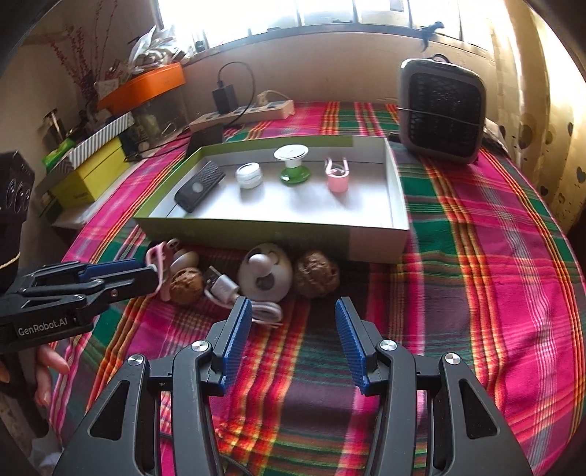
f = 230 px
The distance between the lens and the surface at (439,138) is 20.9 centimetres.
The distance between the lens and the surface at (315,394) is 10.3 centimetres.
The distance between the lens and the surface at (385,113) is 38.2 centimetres.
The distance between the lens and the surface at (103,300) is 9.5 centimetres.
